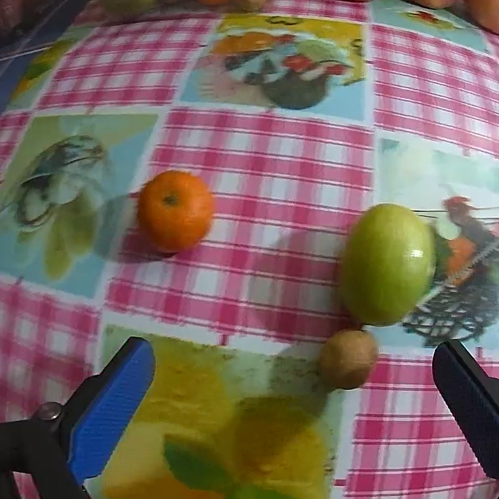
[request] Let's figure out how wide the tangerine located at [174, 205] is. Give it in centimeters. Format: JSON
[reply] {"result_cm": 3.4}
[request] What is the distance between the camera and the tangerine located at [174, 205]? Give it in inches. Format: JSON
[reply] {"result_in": 5.2}
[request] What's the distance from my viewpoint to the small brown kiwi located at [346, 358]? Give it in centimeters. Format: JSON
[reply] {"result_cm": 12.1}
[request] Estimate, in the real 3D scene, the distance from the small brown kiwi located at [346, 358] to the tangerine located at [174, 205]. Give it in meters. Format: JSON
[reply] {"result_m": 0.092}
